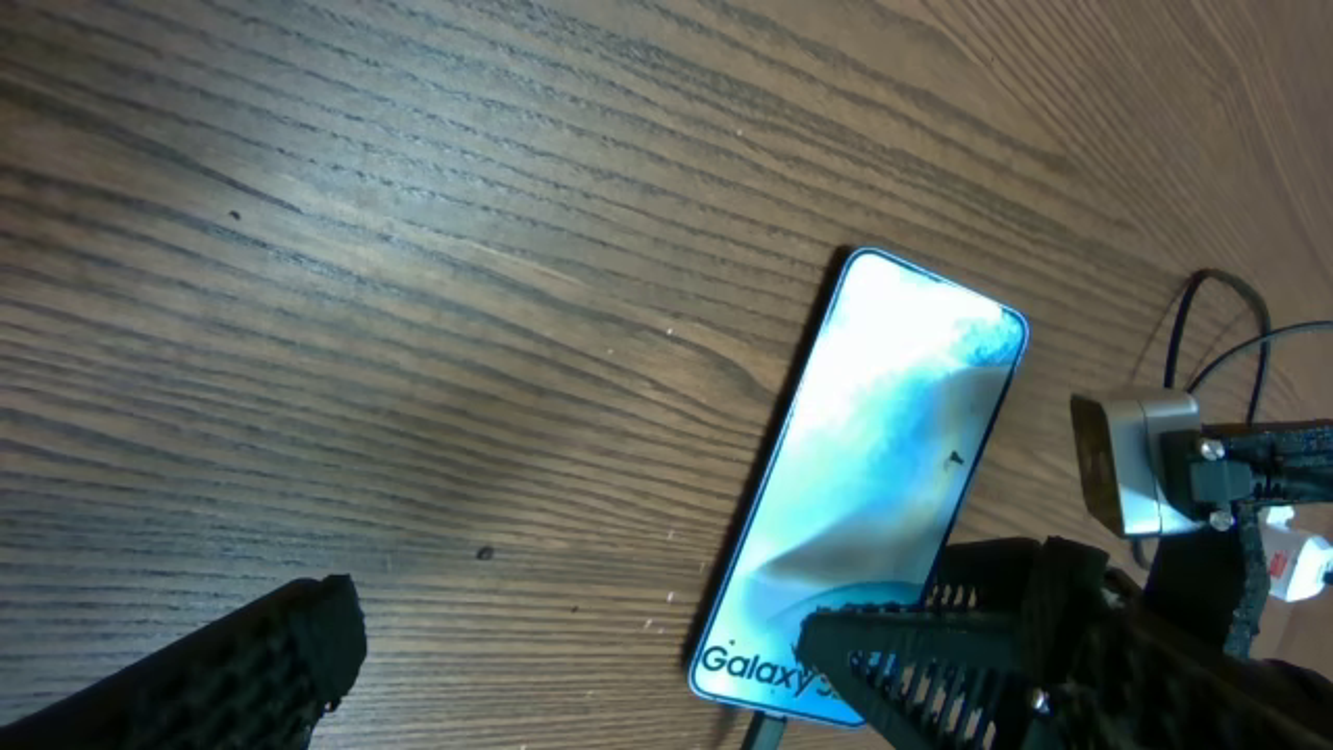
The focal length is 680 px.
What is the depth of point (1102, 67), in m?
0.279
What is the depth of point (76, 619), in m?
0.131
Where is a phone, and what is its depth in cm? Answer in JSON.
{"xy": [919, 344], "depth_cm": 23.0}
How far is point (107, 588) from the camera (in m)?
0.133
